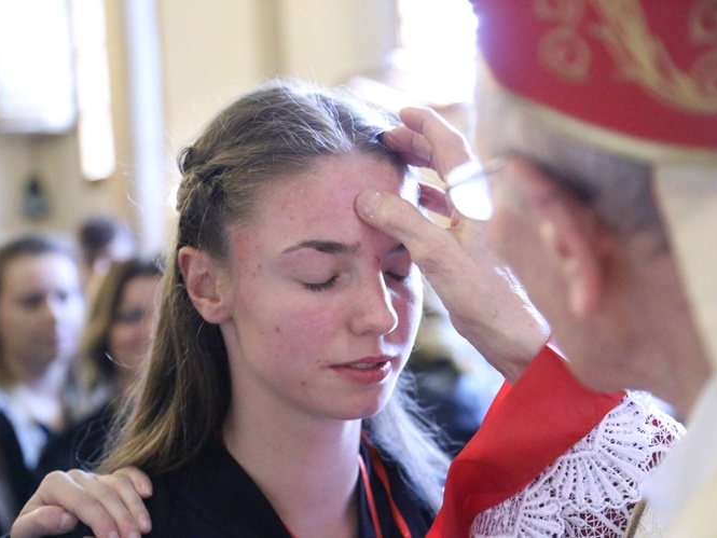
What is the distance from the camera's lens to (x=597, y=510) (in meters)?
1.25

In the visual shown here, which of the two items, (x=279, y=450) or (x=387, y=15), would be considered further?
(x=387, y=15)

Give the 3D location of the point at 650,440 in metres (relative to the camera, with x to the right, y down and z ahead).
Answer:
(0.39, 0.23, 1.29)

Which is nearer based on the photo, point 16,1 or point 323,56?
point 323,56

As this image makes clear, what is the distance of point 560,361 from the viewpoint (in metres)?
1.28

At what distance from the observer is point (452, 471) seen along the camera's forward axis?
1.32 metres

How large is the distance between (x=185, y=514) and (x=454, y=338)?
1.77 metres

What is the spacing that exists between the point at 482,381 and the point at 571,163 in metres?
2.29

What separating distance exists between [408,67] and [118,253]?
1.71m

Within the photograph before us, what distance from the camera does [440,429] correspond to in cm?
214

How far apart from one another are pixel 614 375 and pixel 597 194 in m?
0.18

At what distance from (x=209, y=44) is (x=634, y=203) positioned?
5.35m

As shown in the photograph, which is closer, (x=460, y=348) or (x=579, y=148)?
(x=579, y=148)

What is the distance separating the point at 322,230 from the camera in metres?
1.42

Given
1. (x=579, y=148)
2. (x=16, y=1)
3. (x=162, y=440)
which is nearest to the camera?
(x=579, y=148)

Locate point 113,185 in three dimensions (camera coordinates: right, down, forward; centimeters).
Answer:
(-211, -71, 829)

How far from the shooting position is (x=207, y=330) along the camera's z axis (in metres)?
1.67

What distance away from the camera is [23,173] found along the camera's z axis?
1050cm

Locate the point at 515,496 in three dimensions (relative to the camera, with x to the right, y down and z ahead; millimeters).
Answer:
(211, 304, 1295)

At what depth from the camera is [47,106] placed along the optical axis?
9.78 meters

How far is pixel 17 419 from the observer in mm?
2998

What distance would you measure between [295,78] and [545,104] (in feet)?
3.66

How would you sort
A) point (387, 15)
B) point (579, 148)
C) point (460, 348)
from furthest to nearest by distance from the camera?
point (387, 15) → point (460, 348) → point (579, 148)
